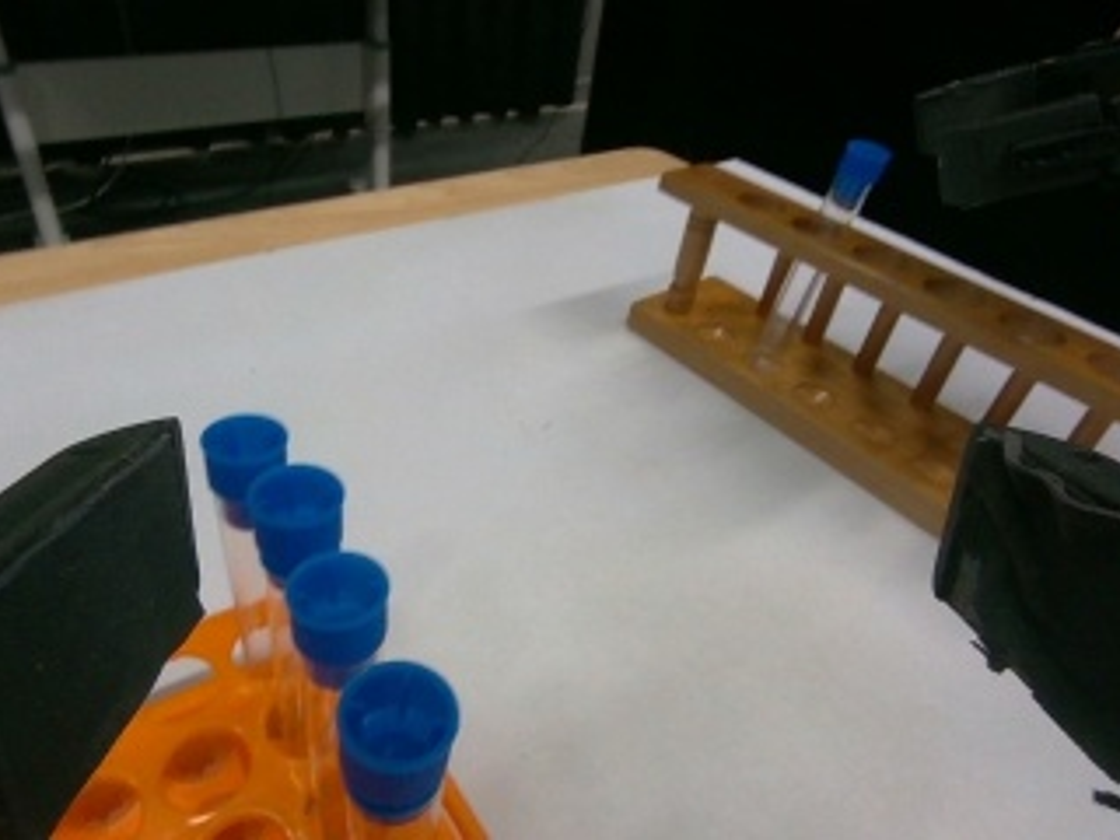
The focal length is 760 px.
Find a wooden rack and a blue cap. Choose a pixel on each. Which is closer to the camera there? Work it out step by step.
Wooden rack: pixel (876, 425), depth ≈ 33.5 cm
Blue cap: pixel (295, 498), depth ≈ 13.5 cm
Compare the depths: 13.5 < 33.5
Closer: blue cap
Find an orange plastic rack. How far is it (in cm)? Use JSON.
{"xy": [197, 778], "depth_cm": 16.2}
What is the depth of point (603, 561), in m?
0.279
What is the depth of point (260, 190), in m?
1.976
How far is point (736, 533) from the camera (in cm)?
29.7
